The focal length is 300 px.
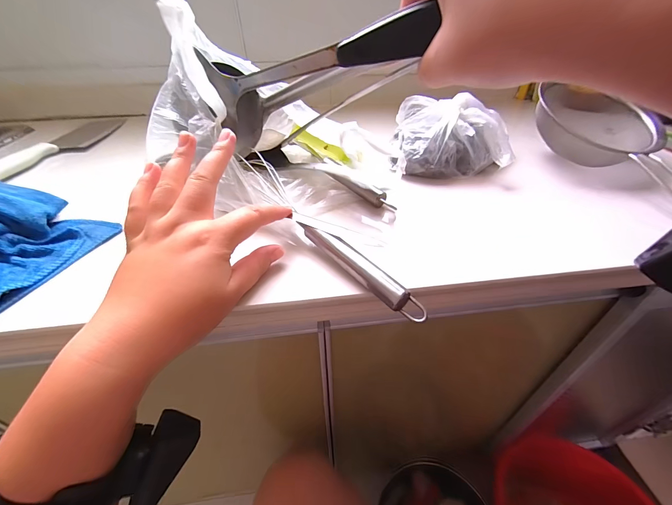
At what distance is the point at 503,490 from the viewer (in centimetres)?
54.3

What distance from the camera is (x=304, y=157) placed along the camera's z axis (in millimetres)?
415

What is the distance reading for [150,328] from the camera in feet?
0.56

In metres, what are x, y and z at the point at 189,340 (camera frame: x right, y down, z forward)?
(-0.094, 0.057, 0.191)

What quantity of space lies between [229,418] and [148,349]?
0.62 m

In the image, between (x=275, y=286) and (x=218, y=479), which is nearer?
(x=275, y=286)

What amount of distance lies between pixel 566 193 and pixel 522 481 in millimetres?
696

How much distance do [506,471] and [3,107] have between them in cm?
115.9

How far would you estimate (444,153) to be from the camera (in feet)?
1.16

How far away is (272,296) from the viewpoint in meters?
0.24

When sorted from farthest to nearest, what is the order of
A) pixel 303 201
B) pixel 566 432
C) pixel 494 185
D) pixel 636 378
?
pixel 566 432, pixel 636 378, pixel 494 185, pixel 303 201

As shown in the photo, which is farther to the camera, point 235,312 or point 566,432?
point 566,432

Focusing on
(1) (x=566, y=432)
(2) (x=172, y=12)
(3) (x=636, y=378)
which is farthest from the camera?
(1) (x=566, y=432)

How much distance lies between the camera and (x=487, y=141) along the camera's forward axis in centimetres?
35.7

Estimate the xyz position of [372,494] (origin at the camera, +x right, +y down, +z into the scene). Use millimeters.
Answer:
(76, 496, 608)

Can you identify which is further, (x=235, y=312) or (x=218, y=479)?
(x=218, y=479)

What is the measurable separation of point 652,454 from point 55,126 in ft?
5.12

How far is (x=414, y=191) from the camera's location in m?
0.36

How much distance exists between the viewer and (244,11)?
0.53m

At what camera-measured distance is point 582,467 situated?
0.58m

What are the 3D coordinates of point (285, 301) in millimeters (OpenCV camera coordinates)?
(-40, 39, 236)

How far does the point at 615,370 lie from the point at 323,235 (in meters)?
0.76

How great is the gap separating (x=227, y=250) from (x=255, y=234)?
76 mm
